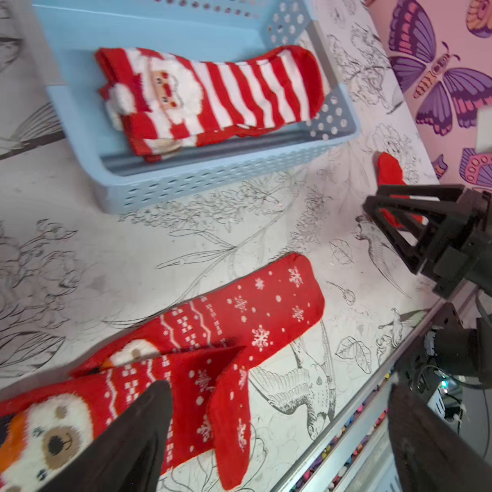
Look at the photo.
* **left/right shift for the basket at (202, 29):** Left 10 centimeters
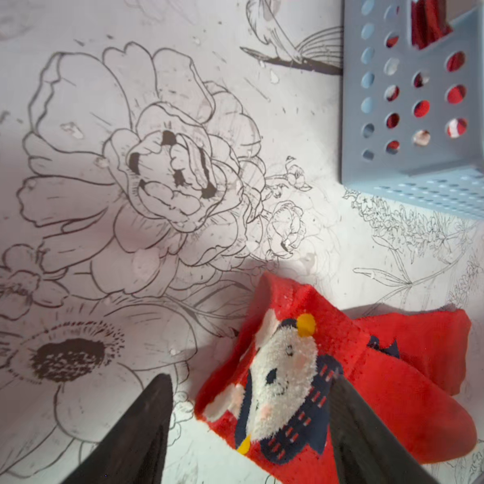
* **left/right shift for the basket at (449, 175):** Right 10 centimeters
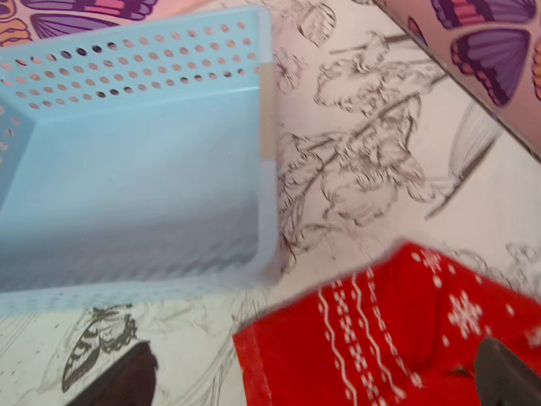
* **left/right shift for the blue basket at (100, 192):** Left 20 centimeters
